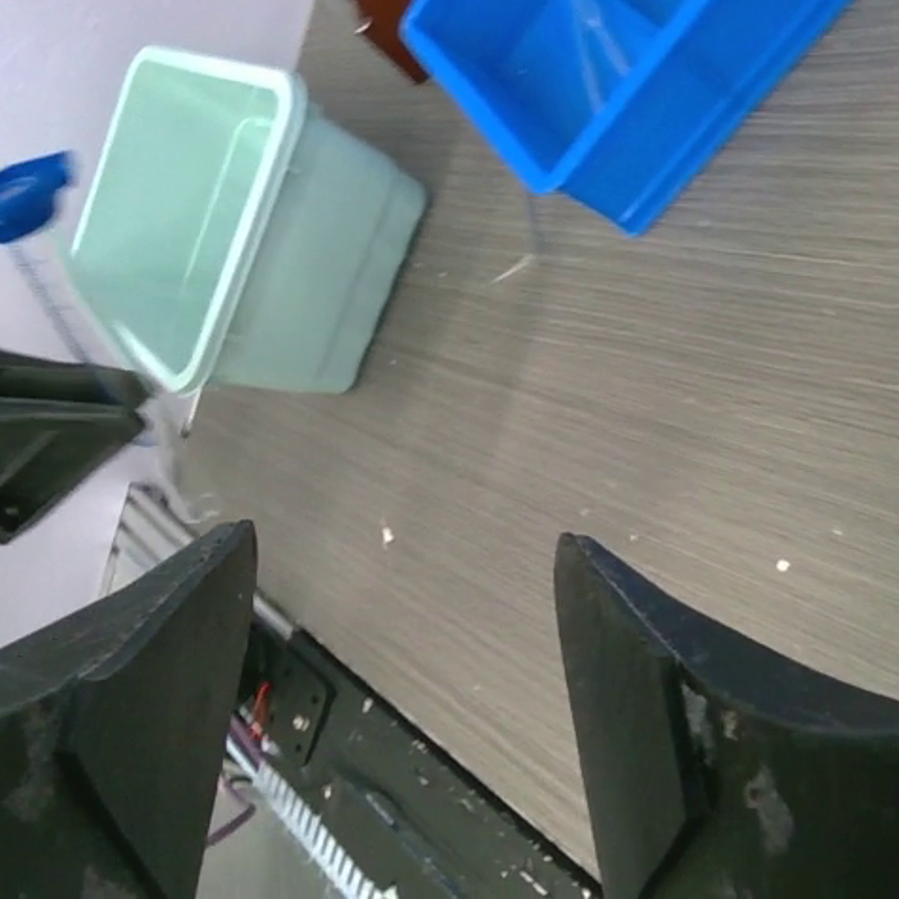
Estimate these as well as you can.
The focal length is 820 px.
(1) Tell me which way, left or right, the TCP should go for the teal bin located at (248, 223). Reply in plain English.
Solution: The side of the gripper that the teal bin located at (248, 223) is on is the left.
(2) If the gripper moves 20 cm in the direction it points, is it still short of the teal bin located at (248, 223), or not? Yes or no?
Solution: yes
